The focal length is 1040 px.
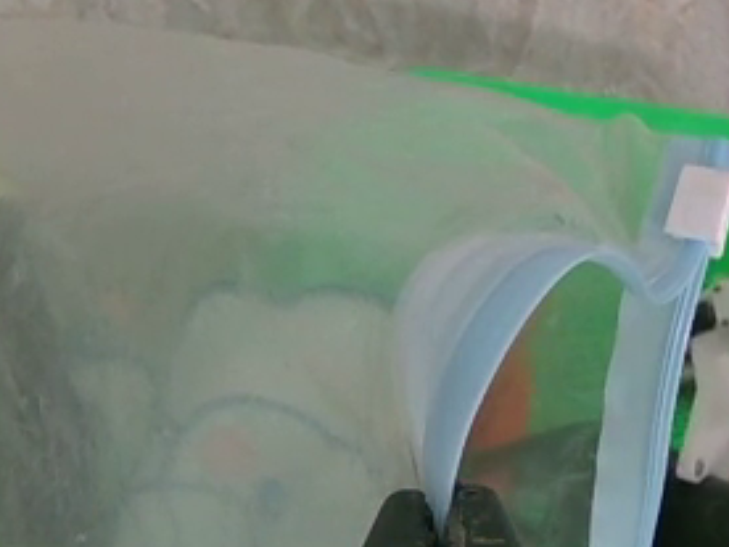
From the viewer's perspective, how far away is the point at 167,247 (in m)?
0.32

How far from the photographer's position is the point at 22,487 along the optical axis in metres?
0.31

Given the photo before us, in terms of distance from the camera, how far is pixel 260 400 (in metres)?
0.29

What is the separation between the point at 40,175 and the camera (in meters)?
0.33

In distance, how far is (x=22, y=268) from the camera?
1.055 feet

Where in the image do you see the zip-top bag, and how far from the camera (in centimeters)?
(114,239), 32.3 centimeters

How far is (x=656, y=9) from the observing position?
642 mm

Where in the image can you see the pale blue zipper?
(643, 421)

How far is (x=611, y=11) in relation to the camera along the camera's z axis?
609 mm

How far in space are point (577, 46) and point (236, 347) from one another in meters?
0.36

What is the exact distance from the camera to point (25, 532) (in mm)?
310

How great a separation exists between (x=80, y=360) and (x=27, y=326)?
19 mm

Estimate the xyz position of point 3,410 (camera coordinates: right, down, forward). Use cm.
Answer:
(-10.5, 3.9, 31.3)

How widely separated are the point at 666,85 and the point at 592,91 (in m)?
0.08

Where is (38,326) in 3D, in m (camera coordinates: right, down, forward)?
(-0.097, 0.015, 0.318)
